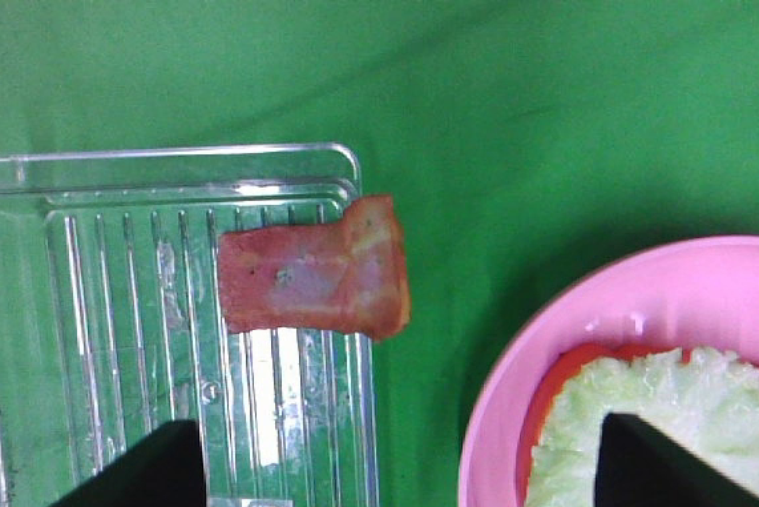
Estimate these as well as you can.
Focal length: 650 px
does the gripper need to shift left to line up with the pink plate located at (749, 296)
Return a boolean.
False
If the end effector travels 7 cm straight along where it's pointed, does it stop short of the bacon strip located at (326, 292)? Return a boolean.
True
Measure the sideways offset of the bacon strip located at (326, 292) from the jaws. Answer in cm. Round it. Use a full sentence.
The arm's lateral step to align the jaws with the bacon strip located at (326, 292) is 3 cm to the left.
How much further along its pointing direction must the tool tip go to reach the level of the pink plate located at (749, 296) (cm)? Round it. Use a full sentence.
Along where the gripper points, the separation between its tips and the pink plate located at (749, 296) is 15 cm.
